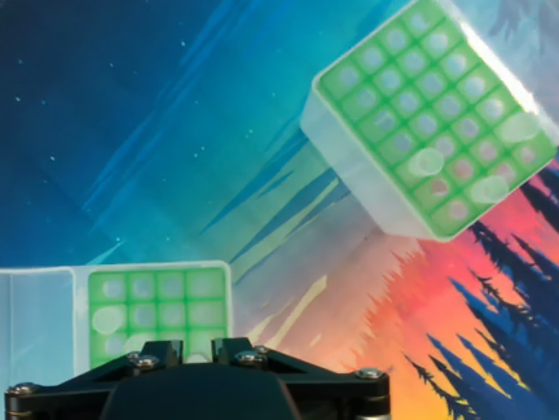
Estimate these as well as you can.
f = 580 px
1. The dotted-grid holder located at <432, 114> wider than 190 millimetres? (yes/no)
No
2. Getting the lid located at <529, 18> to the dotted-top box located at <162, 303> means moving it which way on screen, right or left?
Left
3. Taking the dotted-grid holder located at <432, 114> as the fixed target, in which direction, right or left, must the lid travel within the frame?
Left
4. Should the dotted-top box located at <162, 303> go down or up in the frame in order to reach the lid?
Up
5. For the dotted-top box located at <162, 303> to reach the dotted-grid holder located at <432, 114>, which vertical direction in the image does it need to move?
Up
